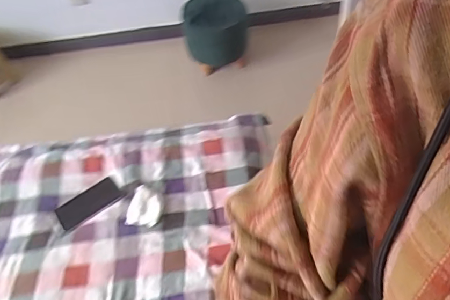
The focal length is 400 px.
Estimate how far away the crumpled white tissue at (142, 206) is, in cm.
92.1
